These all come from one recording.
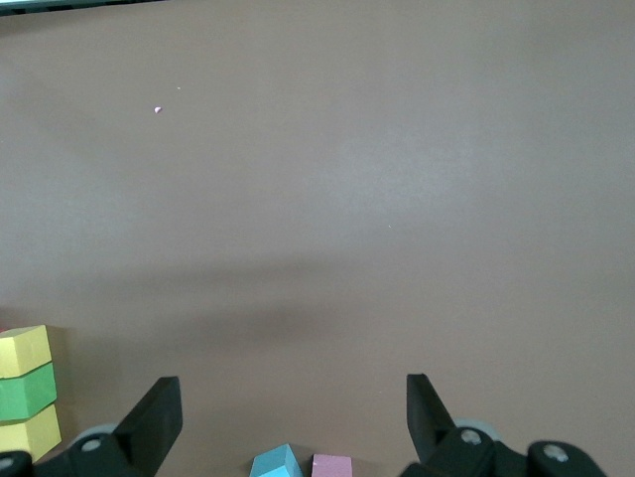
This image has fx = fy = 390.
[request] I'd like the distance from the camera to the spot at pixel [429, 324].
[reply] 58.5 cm
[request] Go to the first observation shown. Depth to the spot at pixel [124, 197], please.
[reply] 59.0 cm
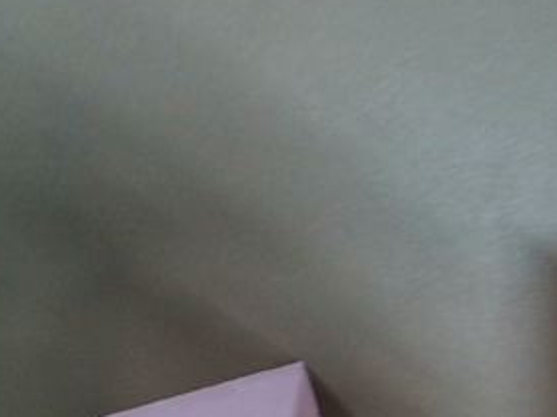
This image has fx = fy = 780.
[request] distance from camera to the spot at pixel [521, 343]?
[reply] 20.6 cm
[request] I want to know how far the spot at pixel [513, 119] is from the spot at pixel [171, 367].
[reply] 11.5 cm
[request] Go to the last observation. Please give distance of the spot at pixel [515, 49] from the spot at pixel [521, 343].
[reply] 7.9 cm
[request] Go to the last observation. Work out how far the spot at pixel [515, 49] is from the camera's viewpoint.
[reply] 20.3 cm
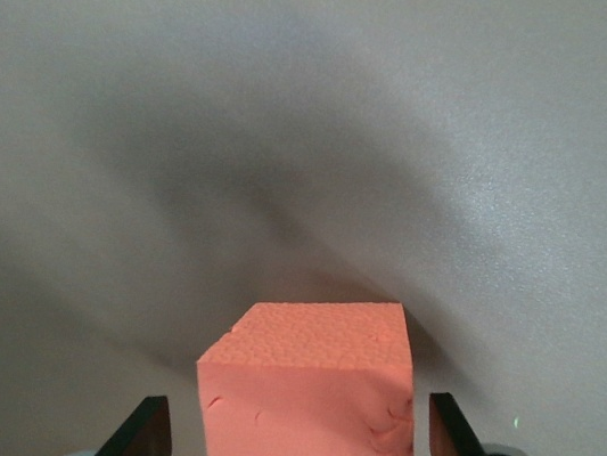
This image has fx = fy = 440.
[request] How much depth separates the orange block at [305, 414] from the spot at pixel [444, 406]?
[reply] 2.1 cm
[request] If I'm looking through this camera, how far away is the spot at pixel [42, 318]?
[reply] 19.3 cm
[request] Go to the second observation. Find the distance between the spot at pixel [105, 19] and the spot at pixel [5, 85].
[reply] 3.3 cm
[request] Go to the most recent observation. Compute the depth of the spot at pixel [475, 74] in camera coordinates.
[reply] 15.0 cm
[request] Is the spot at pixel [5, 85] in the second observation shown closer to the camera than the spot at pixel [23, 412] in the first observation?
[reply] yes
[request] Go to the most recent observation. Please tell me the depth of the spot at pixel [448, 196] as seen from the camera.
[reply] 15.7 cm
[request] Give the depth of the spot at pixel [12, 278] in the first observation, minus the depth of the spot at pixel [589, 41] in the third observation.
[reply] 46.5 cm
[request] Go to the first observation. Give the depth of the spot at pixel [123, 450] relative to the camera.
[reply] 10.8 cm
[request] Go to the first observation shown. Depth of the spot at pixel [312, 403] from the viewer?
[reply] 60.2 cm
